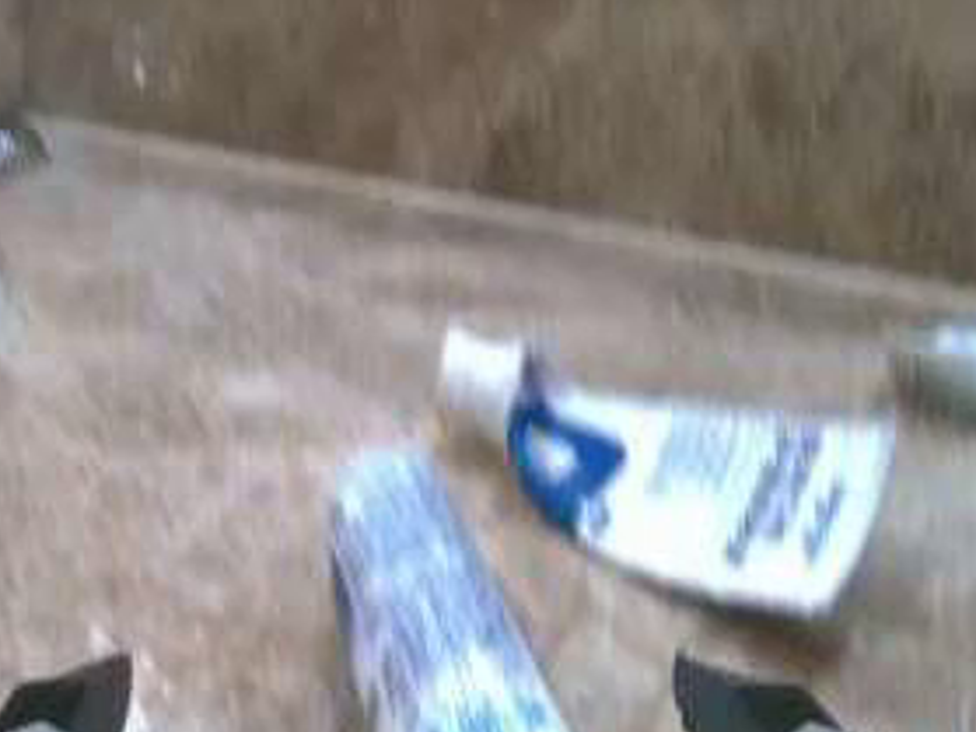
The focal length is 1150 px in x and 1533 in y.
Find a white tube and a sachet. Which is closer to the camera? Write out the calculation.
White tube: pixel (442, 670), depth ≈ 24.4 cm
Sachet: pixel (701, 488), depth ≈ 33.5 cm
Comparison: 24.4 < 33.5
Closer to the camera: white tube
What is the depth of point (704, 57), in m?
0.50
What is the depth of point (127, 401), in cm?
44.3
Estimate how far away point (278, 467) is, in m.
0.39
